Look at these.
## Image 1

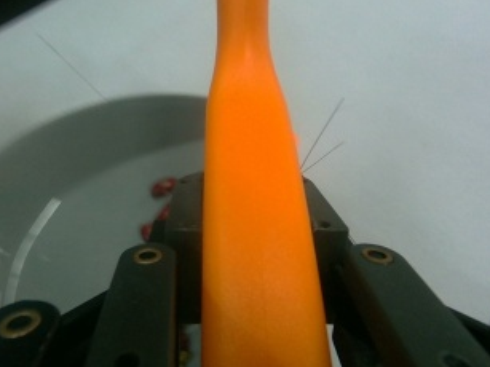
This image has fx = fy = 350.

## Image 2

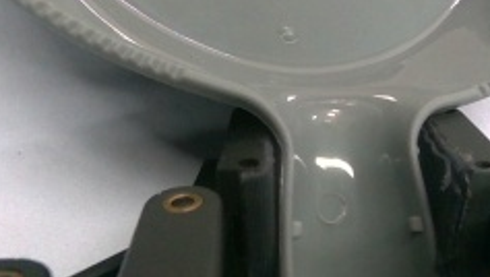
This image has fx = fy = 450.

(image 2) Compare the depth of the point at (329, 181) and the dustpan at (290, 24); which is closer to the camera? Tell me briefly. The point at (329, 181), it seems.
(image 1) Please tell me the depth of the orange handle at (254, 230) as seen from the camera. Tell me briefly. 75 mm, roughly.
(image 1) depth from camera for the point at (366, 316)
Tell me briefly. Estimated at 63 mm.
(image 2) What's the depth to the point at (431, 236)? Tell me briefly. Roughly 79 mm from the viewpoint.
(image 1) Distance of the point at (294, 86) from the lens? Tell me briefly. 213 mm.
